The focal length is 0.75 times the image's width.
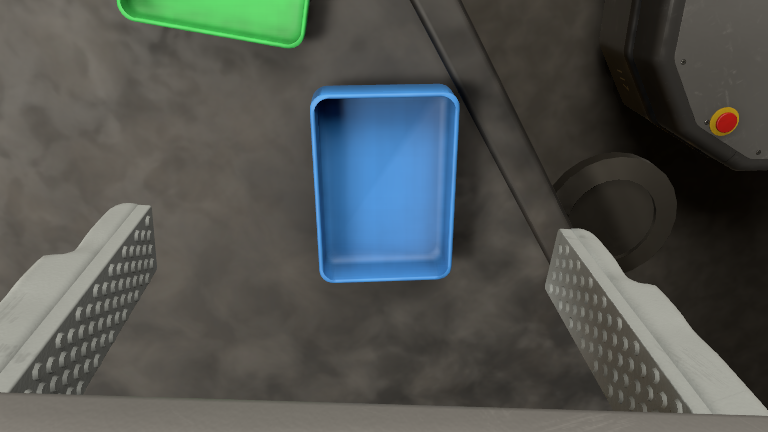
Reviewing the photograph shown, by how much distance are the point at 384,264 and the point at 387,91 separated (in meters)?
0.128

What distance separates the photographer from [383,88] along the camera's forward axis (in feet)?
1.169

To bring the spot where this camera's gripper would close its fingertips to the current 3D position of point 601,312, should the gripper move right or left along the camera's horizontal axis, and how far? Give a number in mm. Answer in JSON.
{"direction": "right", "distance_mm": 57}

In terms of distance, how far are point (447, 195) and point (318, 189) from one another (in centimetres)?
8.6

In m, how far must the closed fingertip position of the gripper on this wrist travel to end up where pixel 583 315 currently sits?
0.062

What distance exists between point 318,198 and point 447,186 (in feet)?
0.282

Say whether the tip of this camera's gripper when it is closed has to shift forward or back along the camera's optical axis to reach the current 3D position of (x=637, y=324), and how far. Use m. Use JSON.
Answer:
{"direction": "back", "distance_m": 0.041}

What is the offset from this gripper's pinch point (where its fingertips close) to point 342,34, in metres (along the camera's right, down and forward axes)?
(-0.018, -0.120, 0.193)

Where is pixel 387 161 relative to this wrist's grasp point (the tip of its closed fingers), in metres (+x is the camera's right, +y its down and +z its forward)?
(0.010, -0.045, 0.226)

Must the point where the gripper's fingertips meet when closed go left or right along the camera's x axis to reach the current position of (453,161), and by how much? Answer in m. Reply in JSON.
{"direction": "right", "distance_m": 0.051}

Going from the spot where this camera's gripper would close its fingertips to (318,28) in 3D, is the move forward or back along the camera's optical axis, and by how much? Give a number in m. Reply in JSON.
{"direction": "forward", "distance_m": 0.191}

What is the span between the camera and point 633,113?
120.6 cm

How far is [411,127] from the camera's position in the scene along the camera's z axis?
381 mm

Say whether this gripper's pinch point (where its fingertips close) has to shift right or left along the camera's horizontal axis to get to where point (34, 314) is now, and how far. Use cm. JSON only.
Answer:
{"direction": "left", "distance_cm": 5.7}

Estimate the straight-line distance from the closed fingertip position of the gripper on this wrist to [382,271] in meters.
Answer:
0.245

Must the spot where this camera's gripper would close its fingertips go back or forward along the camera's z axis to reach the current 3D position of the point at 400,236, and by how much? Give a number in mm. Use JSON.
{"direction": "forward", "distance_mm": 250}

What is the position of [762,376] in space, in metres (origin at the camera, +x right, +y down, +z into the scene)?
(0.994, 0.422, 1.533)

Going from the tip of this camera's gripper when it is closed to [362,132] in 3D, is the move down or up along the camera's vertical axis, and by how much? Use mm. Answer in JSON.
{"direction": "up", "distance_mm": 63}

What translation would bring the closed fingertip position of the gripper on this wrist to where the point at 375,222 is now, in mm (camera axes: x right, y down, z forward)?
(1, -4, 245)

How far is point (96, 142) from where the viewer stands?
0.376 metres
